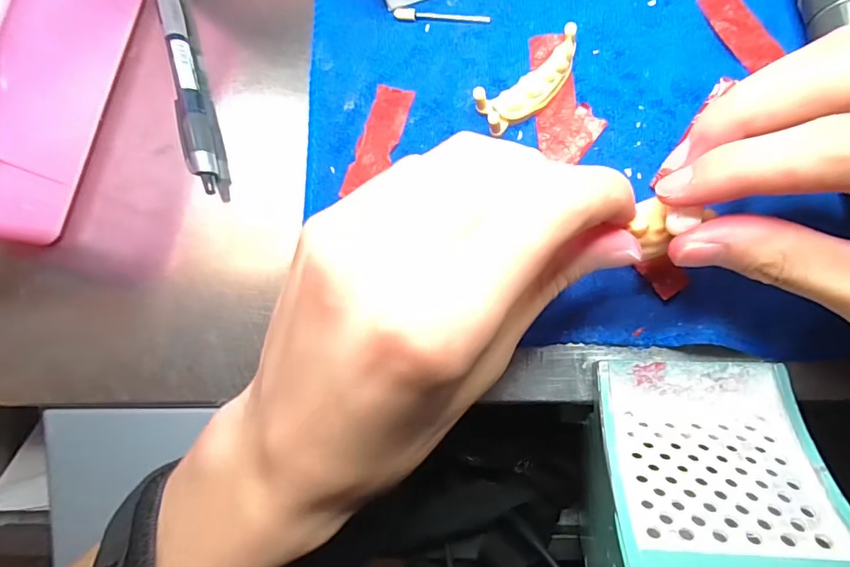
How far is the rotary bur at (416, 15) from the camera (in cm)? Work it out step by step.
Endpoints: (392, 14), (490, 17)
Real span ≈ 4.8 cm
Span in the image = √((490 - 392)² + (17 - 14)²) = 98 px
Focal length ≈ 480 px
Distance = focal length × real span / span in the image = 480 × 4.8 / 98 = 23.5 cm
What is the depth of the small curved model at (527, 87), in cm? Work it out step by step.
Endpoints: (477, 111), (576, 40)
Real span ≈ 5.6 cm
Span in the image = √((576 - 477)² + (111 - 40)²) = 122 px
Distance = focal length × real span / span in the image = 480 × 5.6 / 122 = 22.0 cm
